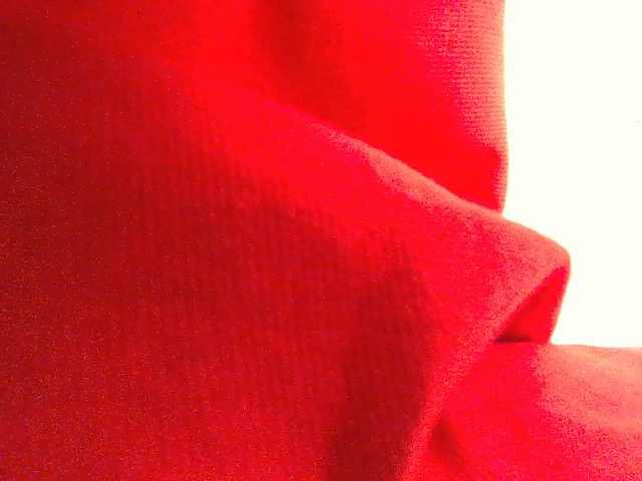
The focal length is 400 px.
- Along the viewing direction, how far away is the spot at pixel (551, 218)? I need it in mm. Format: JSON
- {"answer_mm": 265}
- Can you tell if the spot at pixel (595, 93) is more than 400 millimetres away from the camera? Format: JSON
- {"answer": false}
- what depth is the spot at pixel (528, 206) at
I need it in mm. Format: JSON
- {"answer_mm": 268}
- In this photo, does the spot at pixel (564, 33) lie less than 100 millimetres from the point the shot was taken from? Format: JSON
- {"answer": false}
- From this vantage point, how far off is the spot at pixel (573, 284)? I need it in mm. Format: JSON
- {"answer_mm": 262}
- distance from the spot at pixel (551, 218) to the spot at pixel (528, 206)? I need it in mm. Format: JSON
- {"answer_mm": 17}
